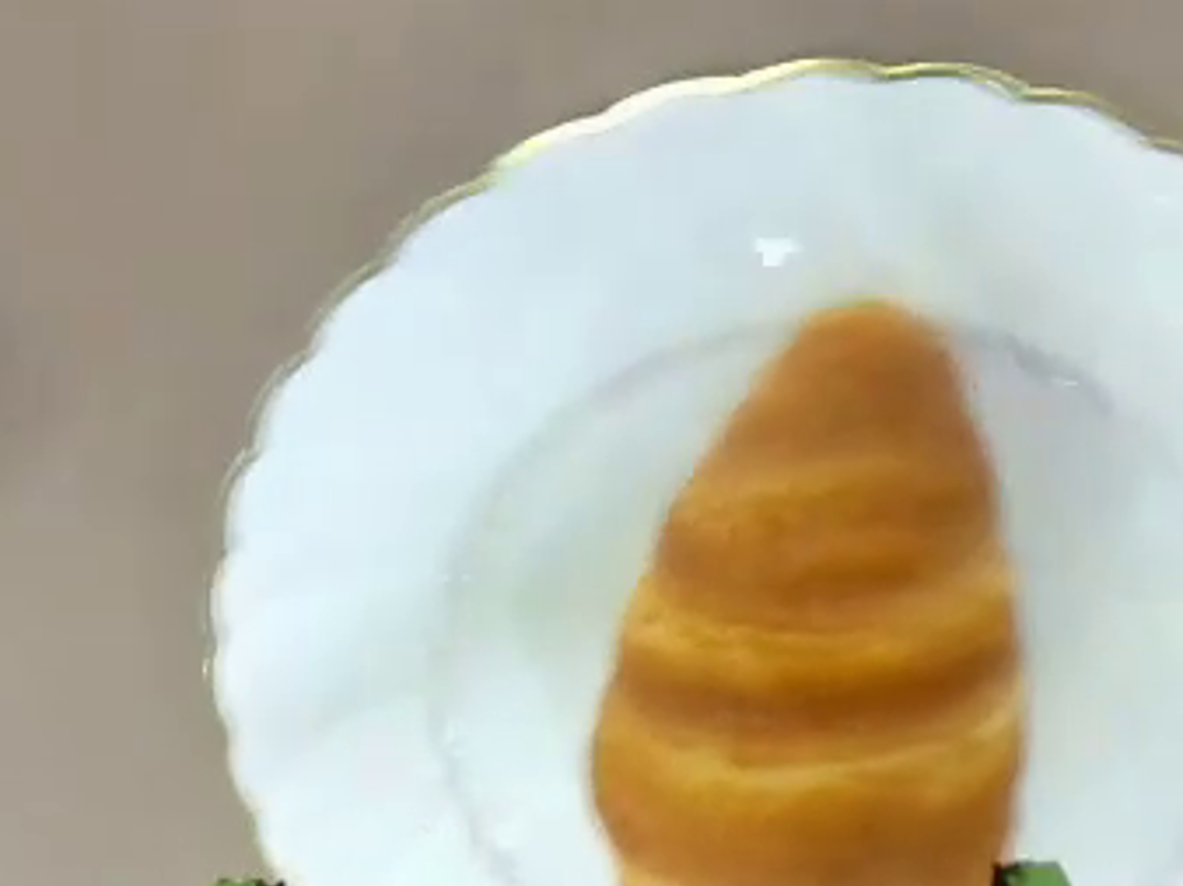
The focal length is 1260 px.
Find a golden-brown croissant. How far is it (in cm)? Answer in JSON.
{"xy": [817, 688], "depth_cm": 17.0}
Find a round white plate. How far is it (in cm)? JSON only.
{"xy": [337, 744], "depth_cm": 22.6}
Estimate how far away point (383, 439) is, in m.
0.196
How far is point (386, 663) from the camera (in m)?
0.217
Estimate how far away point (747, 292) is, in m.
0.178
